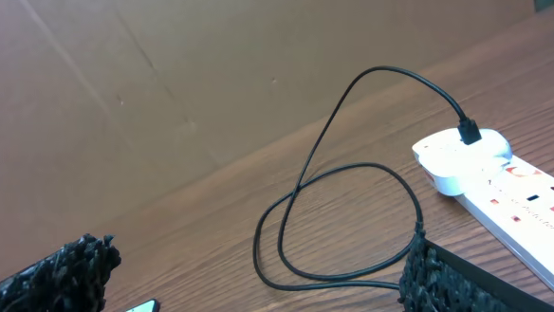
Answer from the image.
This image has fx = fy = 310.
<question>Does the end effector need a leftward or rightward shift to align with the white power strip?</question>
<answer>Right!</answer>
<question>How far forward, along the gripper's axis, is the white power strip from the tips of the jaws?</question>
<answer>0.127 m forward.</answer>
